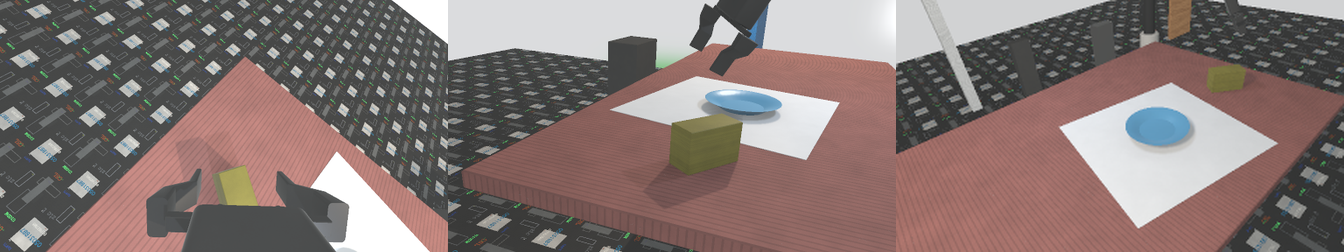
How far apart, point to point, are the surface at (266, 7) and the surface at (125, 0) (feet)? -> About 5.2 feet.
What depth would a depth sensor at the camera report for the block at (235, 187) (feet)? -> About 0.8 feet.
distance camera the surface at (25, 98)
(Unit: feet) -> About 3.6 feet.
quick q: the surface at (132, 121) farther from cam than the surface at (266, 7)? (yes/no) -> No.
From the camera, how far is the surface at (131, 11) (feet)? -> About 5.0 feet.
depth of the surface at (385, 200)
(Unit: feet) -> About 1.3 feet.
